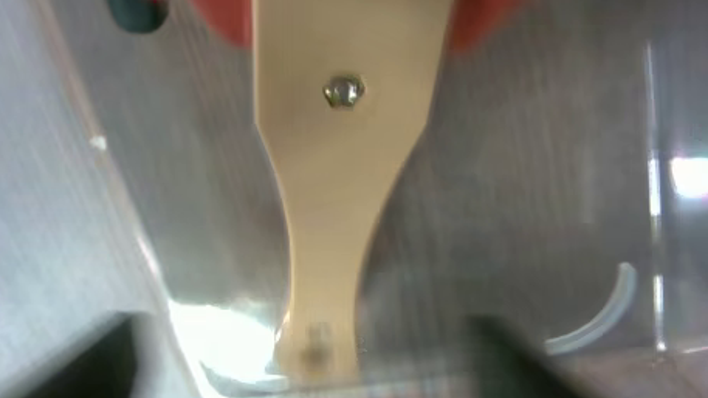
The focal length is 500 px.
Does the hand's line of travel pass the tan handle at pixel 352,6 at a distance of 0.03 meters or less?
No
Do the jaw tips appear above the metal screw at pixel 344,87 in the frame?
No
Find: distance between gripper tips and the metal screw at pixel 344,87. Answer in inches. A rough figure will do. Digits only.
2
